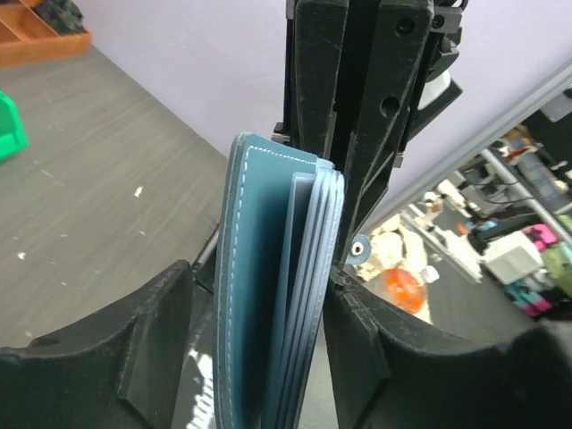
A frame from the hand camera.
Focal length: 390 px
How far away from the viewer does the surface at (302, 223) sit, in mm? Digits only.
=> 97
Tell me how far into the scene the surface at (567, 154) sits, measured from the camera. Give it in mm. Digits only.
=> 872
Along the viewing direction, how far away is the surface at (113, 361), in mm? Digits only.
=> 65
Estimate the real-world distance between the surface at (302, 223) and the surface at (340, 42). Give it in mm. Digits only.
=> 105
